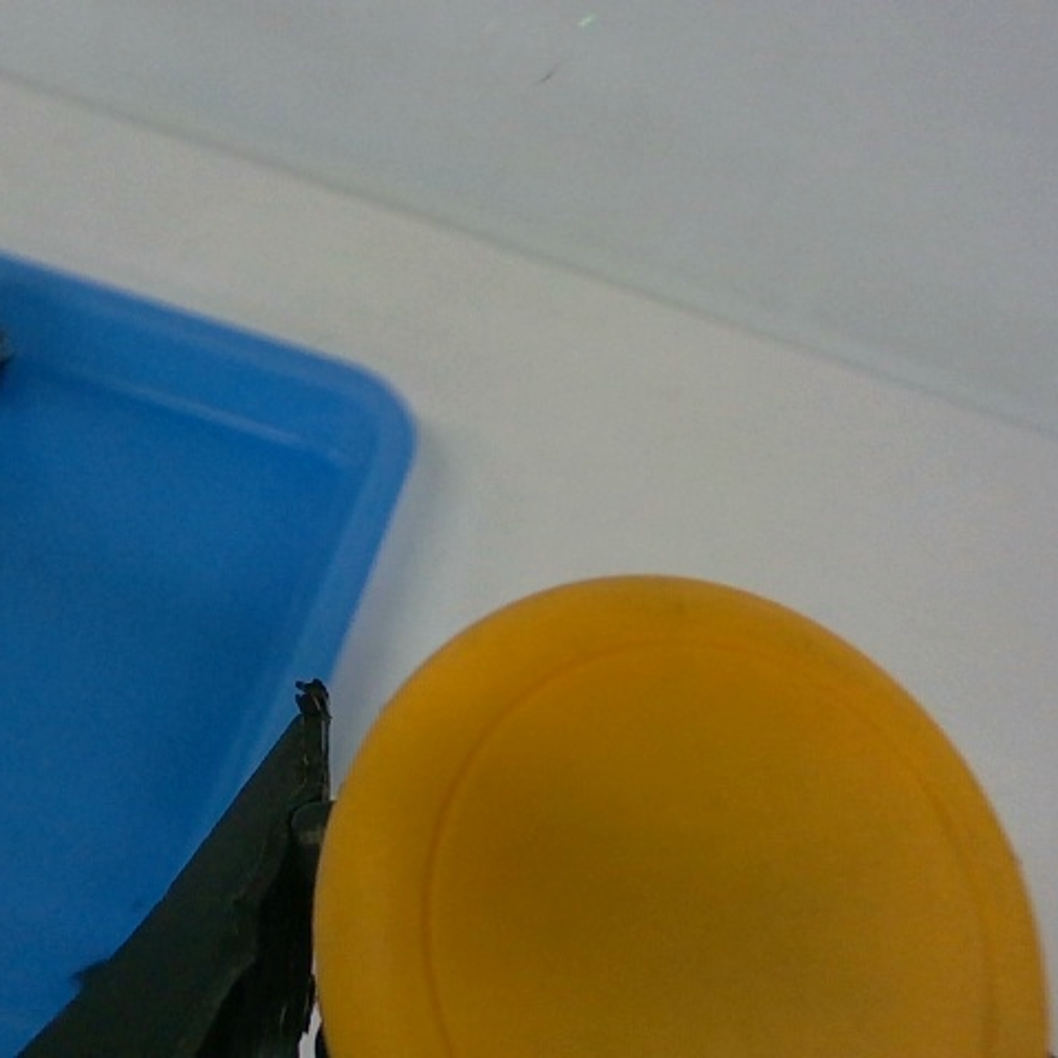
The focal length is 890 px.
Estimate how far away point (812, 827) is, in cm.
6.4
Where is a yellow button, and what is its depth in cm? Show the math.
Position in the image: (682, 827)
Opposite edges: (331, 816), (995, 816)
Apparent size = 995 - 331 = 664 px
Actual size ≈ 4.9 cm
Depth = focal length * actual size / apparent size = 890 * 4.9 / 664 = 6.6 cm
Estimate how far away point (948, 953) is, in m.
0.060
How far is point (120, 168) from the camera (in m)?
0.428
